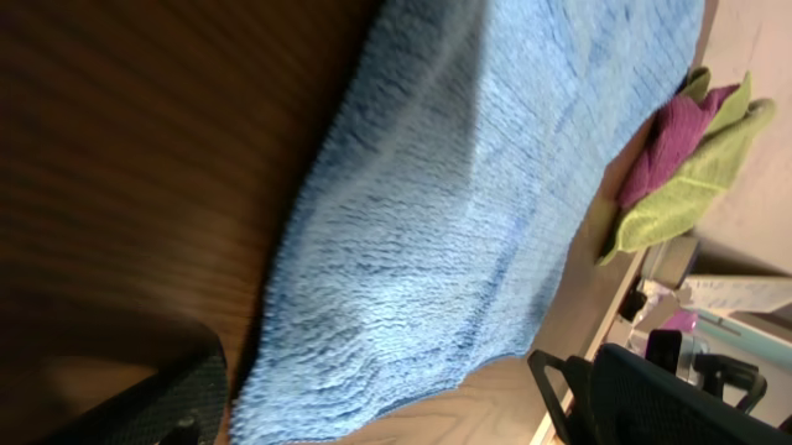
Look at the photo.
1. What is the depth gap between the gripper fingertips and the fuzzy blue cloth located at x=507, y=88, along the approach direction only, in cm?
Roughly 8.9 centimetres.
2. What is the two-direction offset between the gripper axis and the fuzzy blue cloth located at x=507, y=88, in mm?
Go 42 millimetres right and 51 millimetres up.
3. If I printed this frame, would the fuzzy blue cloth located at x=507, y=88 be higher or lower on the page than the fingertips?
In the frame, the fuzzy blue cloth located at x=507, y=88 appears higher than the fingertips.
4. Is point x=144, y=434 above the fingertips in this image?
No.
